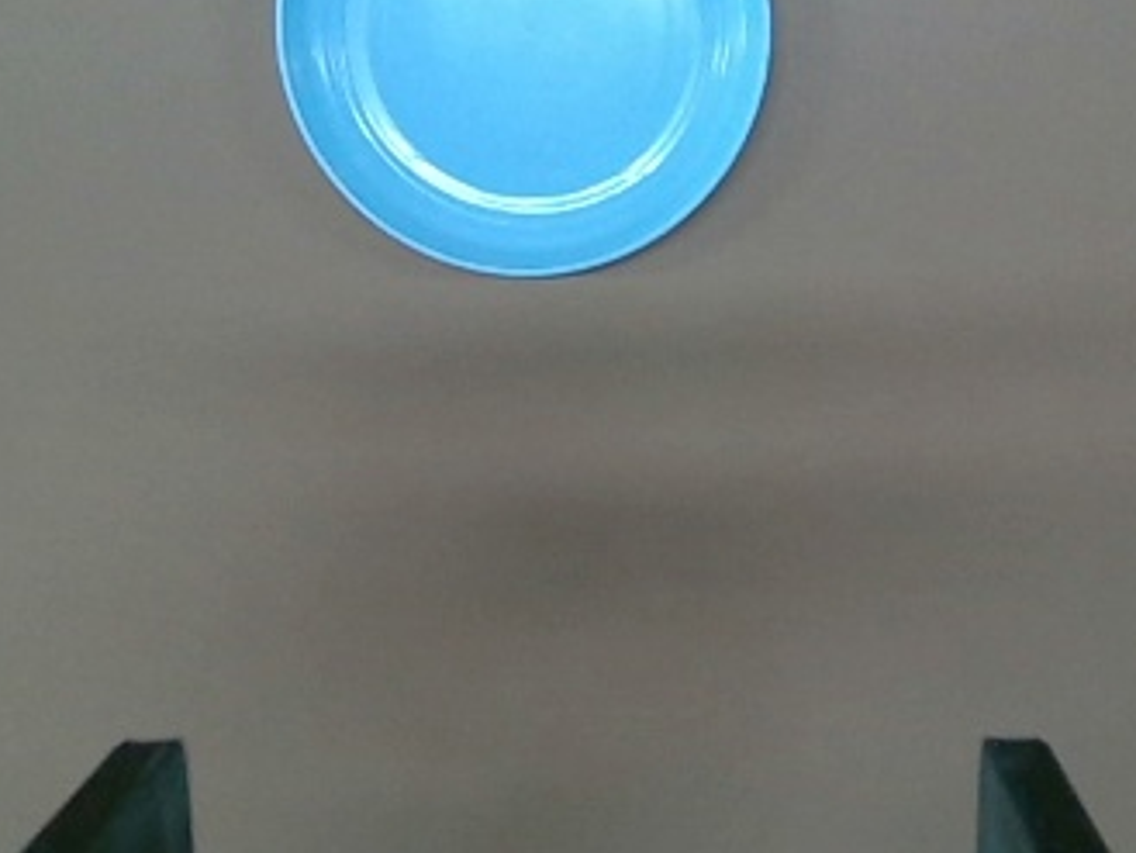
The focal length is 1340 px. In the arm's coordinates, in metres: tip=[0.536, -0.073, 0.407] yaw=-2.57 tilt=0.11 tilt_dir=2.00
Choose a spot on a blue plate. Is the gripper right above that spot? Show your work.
Blue plate: at (530, 25)
Spot straight below the gripper: (662, 228)
Error right in the image ≈ -0.053 m
Error up in the image ≈ 0.083 m
Image right, in the arm's axes = (cos(yaw), sin(yaw)) = (cos(-2.57), sin(-2.57)) = (-0.841, -0.541)
Image up, in the arm's axes = (-sin(yaw), cos(yaw)) = (0.541, -0.841)
Move = error right * image right + error up * image up = -0.053 * (-0.841, -0.541) + 0.083 * (0.541, -0.841) = (0.089, -0.041) m
Target = tip + move = (0.536, -0.073) + (0.089, -0.041) = (0.625, -0.114) m
Length of the move = sqrt(0.089^2 + (-0.041)^2) = 0.098 m
Lined up (within 0.02 m)? 0.098 >= 0.02, so no
